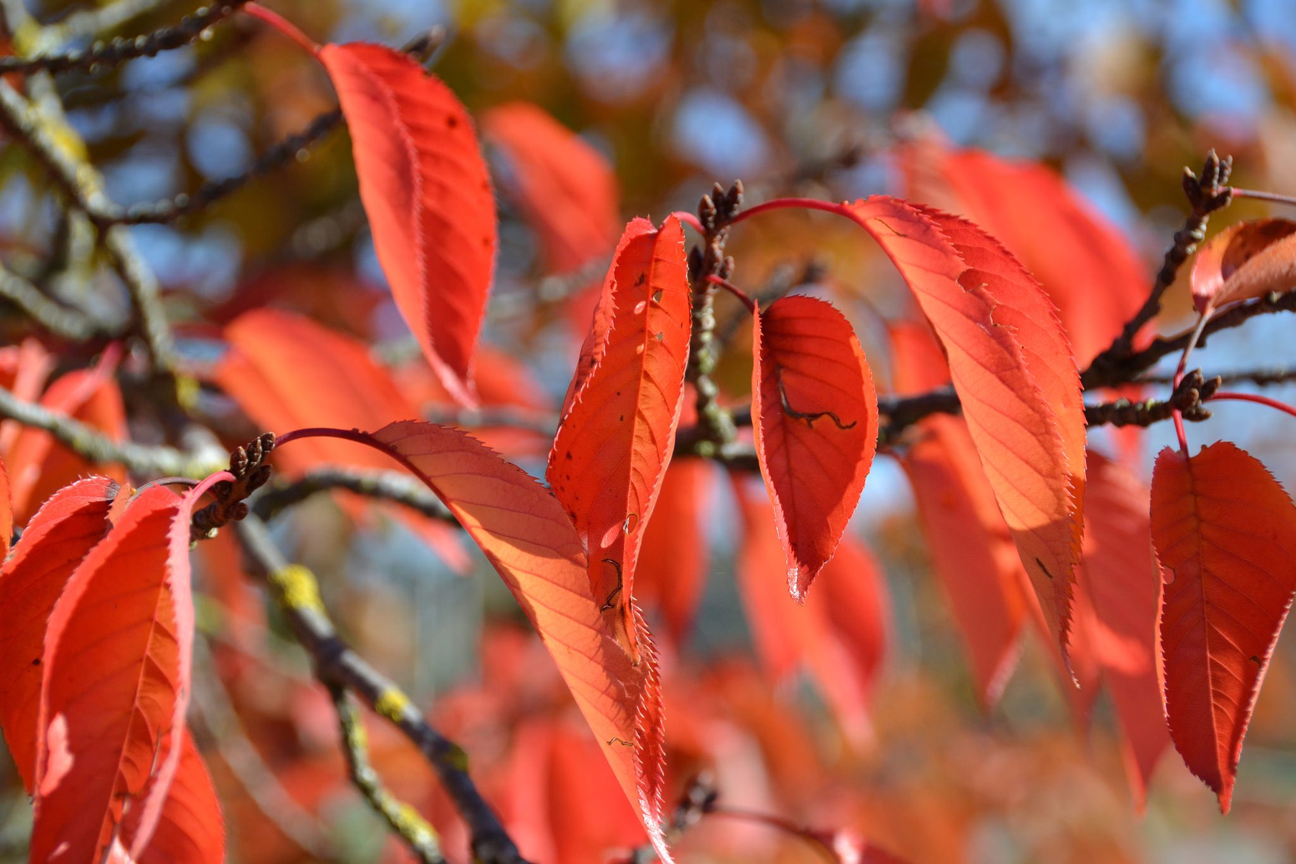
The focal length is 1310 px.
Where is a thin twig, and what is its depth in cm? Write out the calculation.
Location: (1178, 252)
Opposite edges: (1100, 368), (1227, 158)
Apparent size = √((1227 - 1100)² + (368 - 158)²) = 245 px
Physical size ≈ 5.2 cm
Distance from the camera = focal length · physical size / apparent size = 1310 · 5.2 / 245 = 27.8 cm
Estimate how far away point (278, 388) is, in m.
0.392
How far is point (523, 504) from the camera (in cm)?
23.6
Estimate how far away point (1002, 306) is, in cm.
24.0
